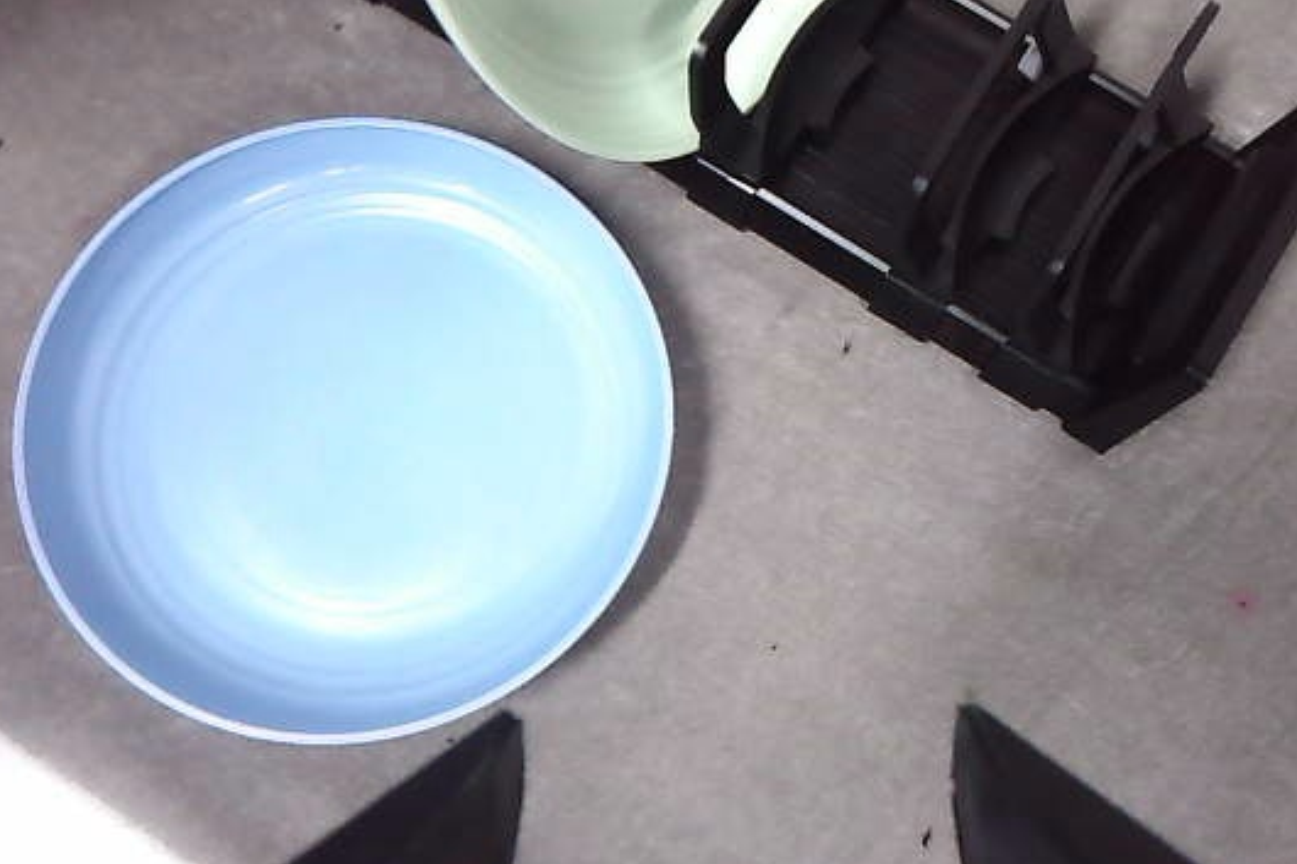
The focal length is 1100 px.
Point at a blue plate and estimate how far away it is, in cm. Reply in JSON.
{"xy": [343, 409], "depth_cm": 36.3}
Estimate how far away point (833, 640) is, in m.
0.365
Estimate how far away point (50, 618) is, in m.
0.353
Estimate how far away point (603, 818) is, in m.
0.349
